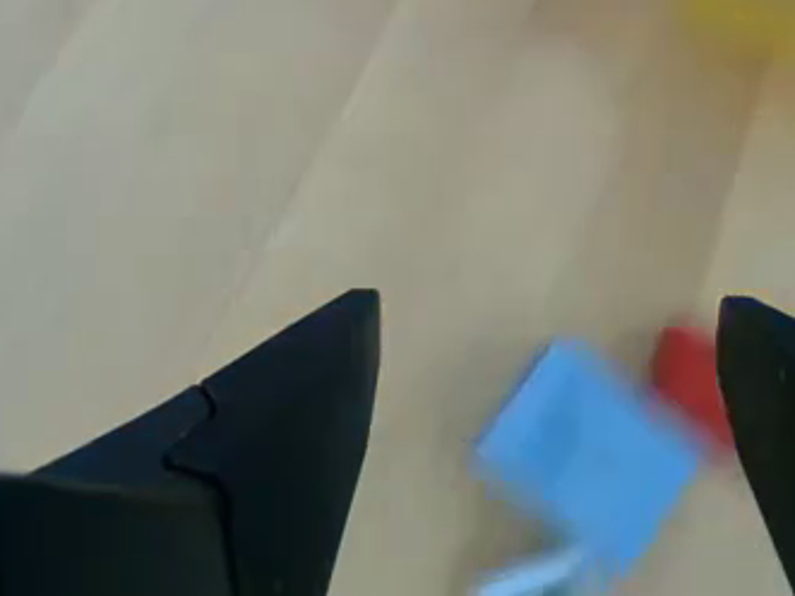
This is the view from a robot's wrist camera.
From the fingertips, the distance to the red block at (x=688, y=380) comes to 174 millimetres.
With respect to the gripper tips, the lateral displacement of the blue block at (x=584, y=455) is 22 millimetres to the right.
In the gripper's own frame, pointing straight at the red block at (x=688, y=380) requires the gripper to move down.
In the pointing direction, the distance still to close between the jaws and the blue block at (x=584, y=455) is 92 millimetres.
